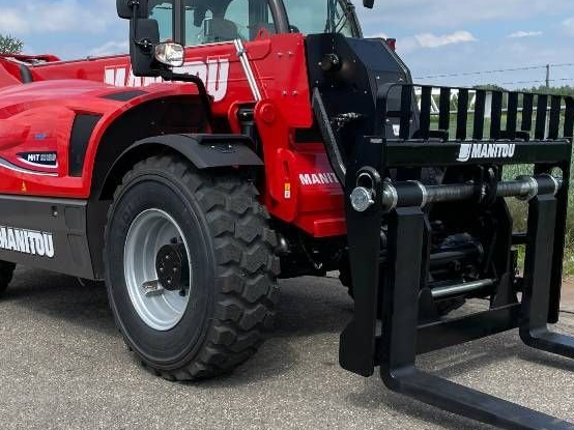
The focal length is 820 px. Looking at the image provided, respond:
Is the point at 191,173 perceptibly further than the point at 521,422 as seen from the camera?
Yes

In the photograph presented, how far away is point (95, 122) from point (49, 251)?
93cm

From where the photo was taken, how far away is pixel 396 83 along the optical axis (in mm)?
4706

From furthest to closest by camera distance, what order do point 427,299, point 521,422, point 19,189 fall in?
point 19,189 > point 427,299 > point 521,422

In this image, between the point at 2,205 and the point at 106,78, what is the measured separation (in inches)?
44.4

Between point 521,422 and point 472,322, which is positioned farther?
point 472,322

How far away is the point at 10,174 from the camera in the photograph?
17.9 ft

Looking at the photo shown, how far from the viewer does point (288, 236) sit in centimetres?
457

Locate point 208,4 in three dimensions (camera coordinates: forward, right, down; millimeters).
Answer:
(4989, -481, -1292)

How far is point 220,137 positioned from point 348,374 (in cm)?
144

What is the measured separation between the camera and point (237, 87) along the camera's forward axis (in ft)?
15.0

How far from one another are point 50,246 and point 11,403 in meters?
1.33

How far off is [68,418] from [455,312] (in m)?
2.72

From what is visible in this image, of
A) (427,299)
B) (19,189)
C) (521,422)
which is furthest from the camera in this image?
(19,189)

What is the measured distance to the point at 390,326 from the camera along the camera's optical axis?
12.2ft

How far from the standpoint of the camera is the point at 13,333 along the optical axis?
5.34 m

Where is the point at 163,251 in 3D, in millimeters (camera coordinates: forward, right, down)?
(4415, -669, 195)

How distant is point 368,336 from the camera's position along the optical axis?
3.69 meters

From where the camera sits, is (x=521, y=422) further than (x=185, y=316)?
No

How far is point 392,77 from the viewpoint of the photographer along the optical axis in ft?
15.5

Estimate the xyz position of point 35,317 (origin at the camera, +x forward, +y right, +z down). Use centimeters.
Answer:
(576, -177, 72)

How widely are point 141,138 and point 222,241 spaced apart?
114 cm

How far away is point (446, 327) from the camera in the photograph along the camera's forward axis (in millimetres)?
4084
